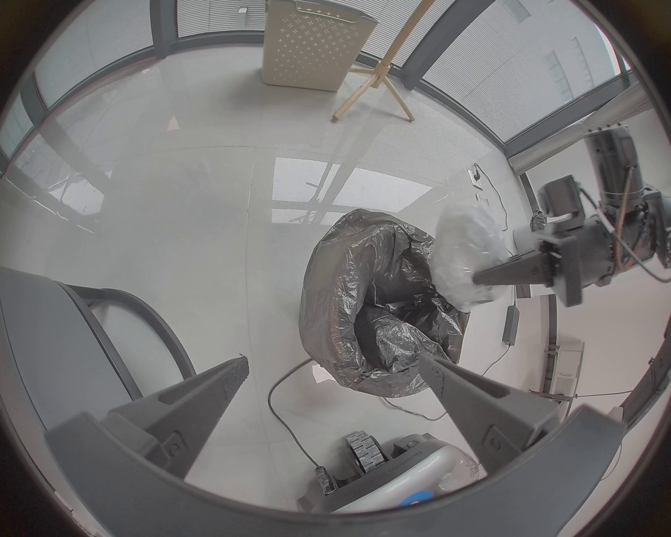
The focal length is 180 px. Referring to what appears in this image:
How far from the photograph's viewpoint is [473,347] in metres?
0.601

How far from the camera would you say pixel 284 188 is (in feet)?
1.452

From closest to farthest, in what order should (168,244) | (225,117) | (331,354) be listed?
(331,354)
(168,244)
(225,117)

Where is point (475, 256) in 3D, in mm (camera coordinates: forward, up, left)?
(145, 13, -134)

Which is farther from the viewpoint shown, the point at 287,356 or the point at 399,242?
the point at 287,356

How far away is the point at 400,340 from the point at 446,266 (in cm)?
12.1

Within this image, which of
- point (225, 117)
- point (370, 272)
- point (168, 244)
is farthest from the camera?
point (225, 117)

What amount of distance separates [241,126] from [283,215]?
340 mm

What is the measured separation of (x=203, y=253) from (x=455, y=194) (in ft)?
3.204

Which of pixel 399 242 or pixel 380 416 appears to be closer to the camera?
pixel 399 242

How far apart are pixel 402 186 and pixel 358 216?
442 mm

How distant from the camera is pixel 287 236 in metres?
0.429

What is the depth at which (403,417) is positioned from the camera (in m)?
0.455

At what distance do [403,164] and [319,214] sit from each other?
1.386ft

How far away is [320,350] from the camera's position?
206 millimetres

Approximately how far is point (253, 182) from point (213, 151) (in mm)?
168

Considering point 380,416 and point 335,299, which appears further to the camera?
point 380,416

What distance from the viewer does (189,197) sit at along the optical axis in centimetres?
35.7

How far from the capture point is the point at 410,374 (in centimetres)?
20.4

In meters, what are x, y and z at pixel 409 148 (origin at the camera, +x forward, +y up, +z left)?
(0.645, 0.512, -0.318)

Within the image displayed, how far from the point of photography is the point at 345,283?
198mm

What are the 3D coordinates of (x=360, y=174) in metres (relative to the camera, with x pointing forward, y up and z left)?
(0.532, 0.302, -0.084)

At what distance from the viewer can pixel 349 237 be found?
22.9cm
